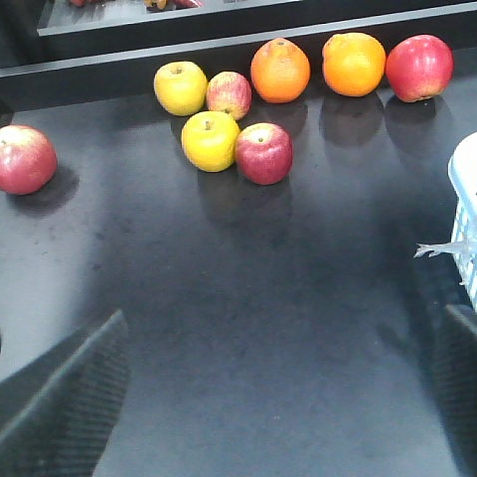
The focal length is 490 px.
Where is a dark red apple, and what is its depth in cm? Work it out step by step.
Location: (15, 154)
Opposite edges: (17, 125), (17, 194)
Apparent size = 194 - 125 = 69 px
True size ~ 8.8 cm
Distance = focal length * true size / apparent size = 490 * 8.8 / 69 = 62.5 cm
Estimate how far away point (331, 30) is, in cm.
75.5
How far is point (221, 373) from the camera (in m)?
0.494
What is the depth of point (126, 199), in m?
0.657
